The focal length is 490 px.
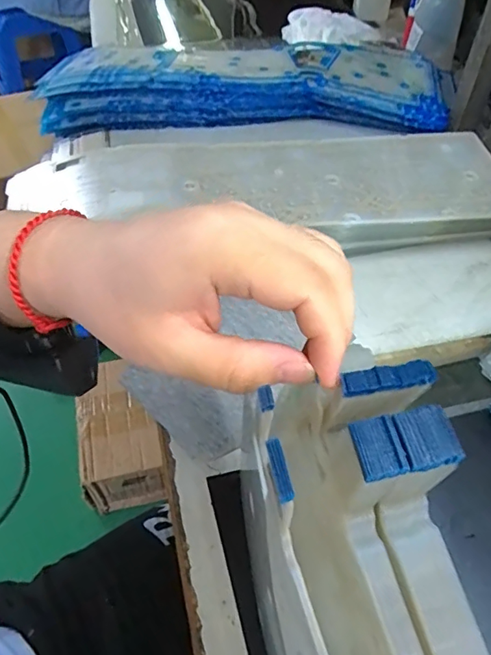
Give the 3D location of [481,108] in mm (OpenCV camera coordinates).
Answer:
(252, -233, 528)

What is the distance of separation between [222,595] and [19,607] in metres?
0.29

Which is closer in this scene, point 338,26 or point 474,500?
point 474,500

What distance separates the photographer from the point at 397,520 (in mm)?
181

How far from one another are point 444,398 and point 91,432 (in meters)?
0.83

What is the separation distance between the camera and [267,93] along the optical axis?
0.57 metres

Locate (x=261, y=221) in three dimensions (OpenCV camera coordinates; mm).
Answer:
(6, -40, 188)

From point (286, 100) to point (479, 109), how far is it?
0.696 ft

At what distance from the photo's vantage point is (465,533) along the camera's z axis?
29.7 cm

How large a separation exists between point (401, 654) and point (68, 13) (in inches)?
87.13

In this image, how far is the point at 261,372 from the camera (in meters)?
0.19

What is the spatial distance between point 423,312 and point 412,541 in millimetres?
272

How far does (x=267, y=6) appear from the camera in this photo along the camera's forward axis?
1357 mm

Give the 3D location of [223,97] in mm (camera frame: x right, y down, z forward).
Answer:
(-25, -263, 566)

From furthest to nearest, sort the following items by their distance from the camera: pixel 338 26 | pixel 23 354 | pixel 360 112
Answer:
pixel 338 26 → pixel 360 112 → pixel 23 354

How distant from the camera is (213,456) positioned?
12.47 inches

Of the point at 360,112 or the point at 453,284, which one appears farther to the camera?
the point at 360,112

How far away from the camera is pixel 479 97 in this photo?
0.52m

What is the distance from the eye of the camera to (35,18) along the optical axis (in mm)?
1737

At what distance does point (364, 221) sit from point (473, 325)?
12.7 cm

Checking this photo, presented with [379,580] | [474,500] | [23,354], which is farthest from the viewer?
[474,500]

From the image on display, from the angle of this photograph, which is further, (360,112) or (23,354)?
(360,112)

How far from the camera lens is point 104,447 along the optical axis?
1021 millimetres
